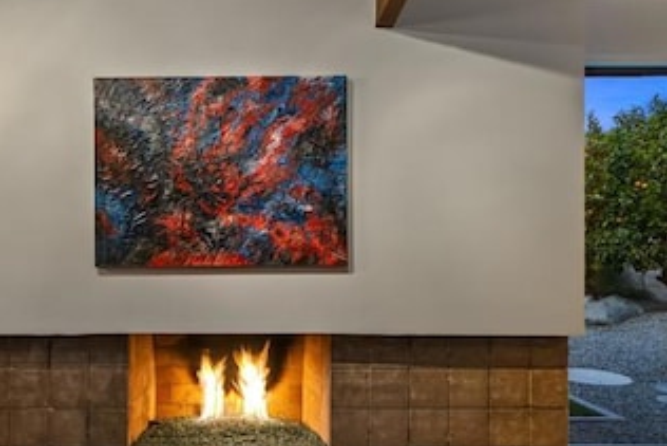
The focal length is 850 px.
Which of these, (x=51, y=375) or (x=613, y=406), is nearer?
(x=51, y=375)

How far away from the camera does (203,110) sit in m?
3.85

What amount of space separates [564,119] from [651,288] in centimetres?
117

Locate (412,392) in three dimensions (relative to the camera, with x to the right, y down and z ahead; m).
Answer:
(0.36, 0.79, 4.02)

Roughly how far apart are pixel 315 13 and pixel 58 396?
7.00 feet

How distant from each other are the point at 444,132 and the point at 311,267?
2.82ft

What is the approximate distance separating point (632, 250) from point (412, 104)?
151 cm

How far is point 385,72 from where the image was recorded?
394 cm

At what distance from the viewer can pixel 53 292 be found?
3764 mm

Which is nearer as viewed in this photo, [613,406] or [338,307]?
[338,307]

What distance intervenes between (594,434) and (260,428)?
5.64 feet

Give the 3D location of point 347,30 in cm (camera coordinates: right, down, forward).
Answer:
(5, -87, 393)

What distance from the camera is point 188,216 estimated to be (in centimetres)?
383

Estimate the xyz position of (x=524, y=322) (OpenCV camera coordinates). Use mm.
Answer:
(858, 454, 3999)

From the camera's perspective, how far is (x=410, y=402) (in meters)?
4.02

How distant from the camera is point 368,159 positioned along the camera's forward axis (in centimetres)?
392

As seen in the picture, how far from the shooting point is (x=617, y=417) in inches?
181

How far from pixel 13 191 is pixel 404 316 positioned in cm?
187

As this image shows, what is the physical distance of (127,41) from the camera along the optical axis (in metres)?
3.82

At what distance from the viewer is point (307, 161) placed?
3.89 meters
